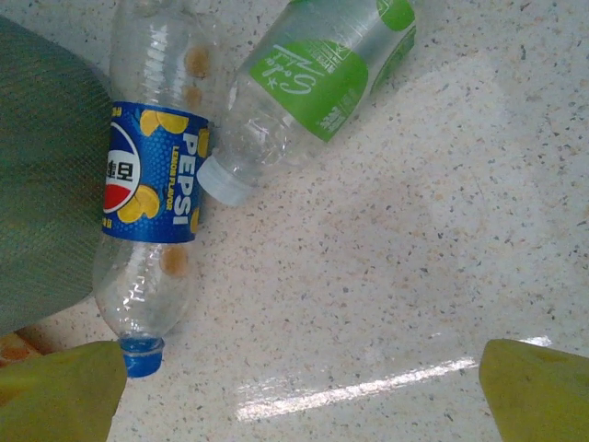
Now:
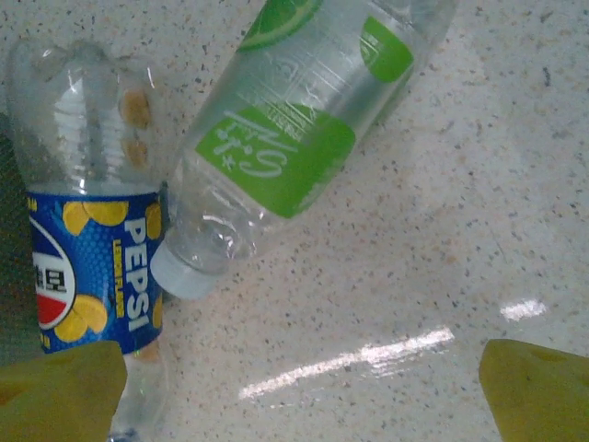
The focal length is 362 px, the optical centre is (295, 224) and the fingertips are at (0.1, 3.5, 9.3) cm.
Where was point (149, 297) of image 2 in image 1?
[191, 203]
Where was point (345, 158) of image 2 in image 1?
[359, 97]
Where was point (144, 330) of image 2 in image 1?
[183, 228]
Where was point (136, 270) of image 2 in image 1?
[186, 175]
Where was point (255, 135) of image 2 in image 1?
[294, 63]
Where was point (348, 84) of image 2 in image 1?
[365, 28]
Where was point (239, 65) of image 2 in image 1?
[289, 13]
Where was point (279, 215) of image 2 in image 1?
[304, 127]
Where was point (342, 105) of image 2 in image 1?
[360, 44]
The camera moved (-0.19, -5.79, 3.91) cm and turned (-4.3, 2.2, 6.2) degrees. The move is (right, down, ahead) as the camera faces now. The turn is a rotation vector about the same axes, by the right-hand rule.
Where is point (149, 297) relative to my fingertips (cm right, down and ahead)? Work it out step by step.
Same point in image 1: (191, 203)
Lens distortion: small
Corrected for the turn = (191, 203) rotated by (4.3, -2.2, -6.2) degrees = (172, 188)
Shift in y = 188 - 297 = -109 px
Pixels from centre = 188 - 224 = -36 px
Depth = (focal length * move down - pixels from centre * move ahead) / shift = (362 * (-5.79) - (-36) * 3.91) / (-109) = (-2095.98 - (-140.76)) / (-109) = -1955.22 / (-109) = 17.9 cm
Right of the camera = (x - centre x) * depth / focal length = (149 - 295) * 17.9 / 362 = -7.2 cm
Down from the camera = (y - centre y) * depth / focal length = (297 - 224) * 17.9 / 362 = 3.6 cm
Offset = (right, down, depth) - fingertips = (-7.2, 3.6, 17.9) - (0.1, 3.5, 9.3) = (-7.3, 0.1, 8.6) cm
Between the fingers? no
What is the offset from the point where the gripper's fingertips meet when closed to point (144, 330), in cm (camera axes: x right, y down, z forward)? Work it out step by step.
Same point in image 1: (183, 228)
Lens distortion: small
Corrected for the turn = (183, 228) rotated by (4.3, -2.2, -6.2) degrees = (167, 214)
Shift in y = 214 - 330 = -116 px
Pixels from centre = 214 - 224 = -10 px
Depth = (focal length * move down - pixels from centre * move ahead) / shift = (362 * (-5.79) - (-10) * 3.91) / (-116) = (-2095.98 - (-39.1)) / (-116) = -2056.88 / (-116) = 17.7 cm
Right of the camera = (x - centre x) * depth / focal length = (144 - 295) * 17.7 / 362 = -7.4 cm
Down from the camera = (y - centre y) * depth / focal length = (330 - 224) * 17.7 / 362 = 5.2 cm
Offset = (right, down, depth) - fingertips = (-7.4, 5.2, 17.7) - (0.1, 3.5, 9.3) = (-7.5, 1.7, 8.4) cm
Between the fingers? no
